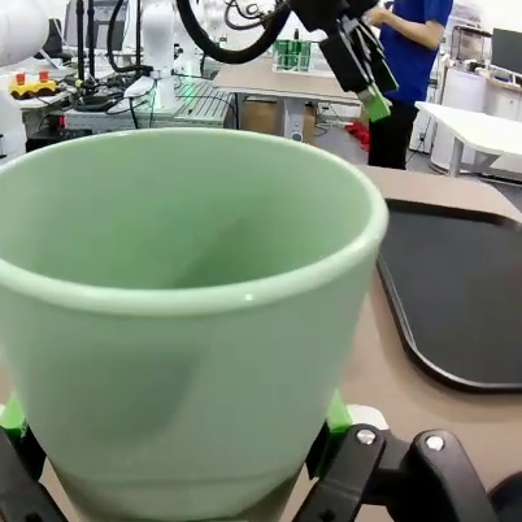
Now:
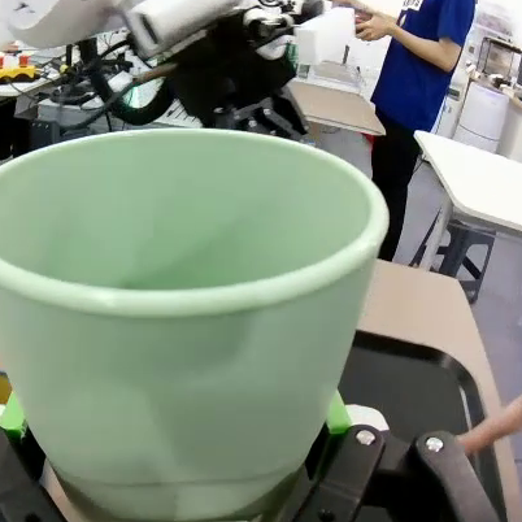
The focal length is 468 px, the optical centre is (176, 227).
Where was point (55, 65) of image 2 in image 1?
[68, 82]
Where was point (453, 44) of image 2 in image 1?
[439, 25]
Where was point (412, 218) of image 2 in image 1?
hidden
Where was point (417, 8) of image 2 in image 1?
out of view
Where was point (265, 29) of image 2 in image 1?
out of view
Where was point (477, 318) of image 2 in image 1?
hidden
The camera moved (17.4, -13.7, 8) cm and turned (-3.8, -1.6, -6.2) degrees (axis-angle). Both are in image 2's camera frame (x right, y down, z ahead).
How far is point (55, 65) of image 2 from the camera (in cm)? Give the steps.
Same point in image 1: (68, 82)
Lens distortion: too large to triangulate
Depth ≈ 187.3 cm
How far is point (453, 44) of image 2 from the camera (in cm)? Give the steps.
Same point in image 1: (439, 25)
Lens distortion: too large to triangulate
Depth ≈ 132.9 cm
